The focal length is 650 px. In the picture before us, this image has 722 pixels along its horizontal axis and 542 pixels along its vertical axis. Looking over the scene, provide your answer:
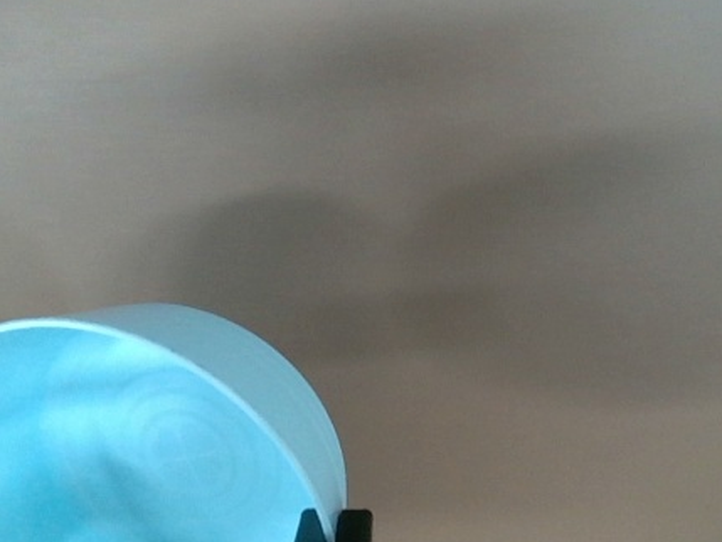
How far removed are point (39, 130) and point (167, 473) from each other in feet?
0.663

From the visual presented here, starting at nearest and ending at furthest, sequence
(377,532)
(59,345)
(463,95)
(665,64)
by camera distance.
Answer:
(59,345) → (665,64) → (463,95) → (377,532)

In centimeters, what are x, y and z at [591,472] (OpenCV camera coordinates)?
(11.8, 10.3, 32.3)

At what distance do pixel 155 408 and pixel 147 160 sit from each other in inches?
6.02

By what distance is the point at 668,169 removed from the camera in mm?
258

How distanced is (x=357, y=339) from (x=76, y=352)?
156 mm

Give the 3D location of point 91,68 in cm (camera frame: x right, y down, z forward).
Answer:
(-12.4, -9.3, 30.8)

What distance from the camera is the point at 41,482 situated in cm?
20.1

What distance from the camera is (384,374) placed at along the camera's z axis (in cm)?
33.3

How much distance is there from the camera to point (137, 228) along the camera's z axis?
13.25 inches

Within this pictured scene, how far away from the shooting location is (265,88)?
29.0 cm

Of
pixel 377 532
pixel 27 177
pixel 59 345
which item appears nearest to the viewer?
pixel 59 345

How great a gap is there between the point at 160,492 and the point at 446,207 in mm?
164

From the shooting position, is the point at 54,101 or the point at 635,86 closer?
the point at 635,86

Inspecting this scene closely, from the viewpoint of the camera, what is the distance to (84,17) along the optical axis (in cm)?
29.9

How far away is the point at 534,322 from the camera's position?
29.9 centimetres

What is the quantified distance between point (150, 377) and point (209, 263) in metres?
0.135

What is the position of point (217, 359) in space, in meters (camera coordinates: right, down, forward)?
(-0.033, 0.020, 0.149)

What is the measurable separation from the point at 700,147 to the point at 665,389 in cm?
11.2

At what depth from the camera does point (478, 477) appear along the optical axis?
13.49 inches

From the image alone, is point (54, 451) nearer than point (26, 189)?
Yes

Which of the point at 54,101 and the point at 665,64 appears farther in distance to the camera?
the point at 54,101

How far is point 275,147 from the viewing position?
30.0 centimetres
